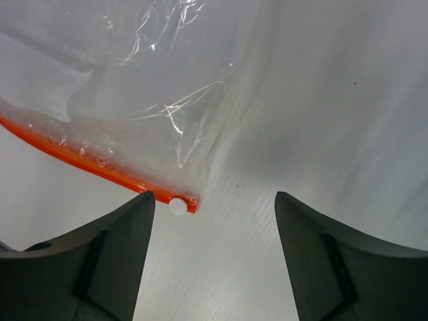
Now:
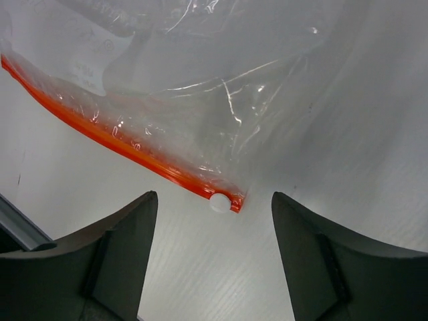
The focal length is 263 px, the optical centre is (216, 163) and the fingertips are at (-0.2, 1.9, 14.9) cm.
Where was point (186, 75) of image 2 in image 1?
[138, 101]
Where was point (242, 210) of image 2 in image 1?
[197, 210]
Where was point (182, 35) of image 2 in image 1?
[133, 69]
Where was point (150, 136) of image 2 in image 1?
[113, 154]
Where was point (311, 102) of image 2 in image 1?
[241, 116]
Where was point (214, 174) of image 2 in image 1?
[170, 181]
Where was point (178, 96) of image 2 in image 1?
[132, 119]
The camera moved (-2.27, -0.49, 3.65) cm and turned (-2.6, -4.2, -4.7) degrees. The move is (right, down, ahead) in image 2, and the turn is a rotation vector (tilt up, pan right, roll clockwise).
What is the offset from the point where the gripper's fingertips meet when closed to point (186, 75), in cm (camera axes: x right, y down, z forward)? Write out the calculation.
Match in image 1: (138, 101)
Lens distortion: small
Corrected for the turn = (138, 101) rotated by (2.6, 4.2, 4.7) degrees = (163, 84)
Shift in x = 163 − 186 = -23 px
Pixels from centre = 163 − 216 = -53 px
Depth = (focal length × move right − pixels from centre × move ahead) / shift = (263 × (-2.27) − (-53) × 3.65) / (-23) = (-597.01 − (-193.45)) / (-23) = -403.56 / (-23) = 17.5 cm
Right of the camera = (x − centre x) × depth / focal length = (186 − 216) × 17.5 / 263 = -2.0 cm
Down from the camera = (y − centre y) × depth / focal length = (75 − 163) × 17.5 / 263 = -5.9 cm
From the fingertips = (right, down, depth) − fingertips = (-2.0, -5.9, 17.5) − (-0.2, 1.9, 14.9) = (-1.8, -7.8, 2.6) cm
Is that point where the fingertips would close? no
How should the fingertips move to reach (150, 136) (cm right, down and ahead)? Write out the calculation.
Match in image 1: (113, 154)
Lens distortion: small, but the point shifts too little to triangulate reliably
Estimated depth ≈ 20.0 cm
Right of the camera = (x − centre x) × depth / focal length = (150 − 216) × 20.0 / 263 = -5.0 cm
Down from the camera = (y − centre y) × depth / focal length = (136 − 163) × 20.0 / 263 = -2.1 cm
From the fingertips = (right, down, depth) − fingertips = (-5.0, -2.1, 20.0) − (-0.2, 1.9, 14.9) = (-4.8, -4.0, 5.1) cm
Is that point where the fingertips would close? no
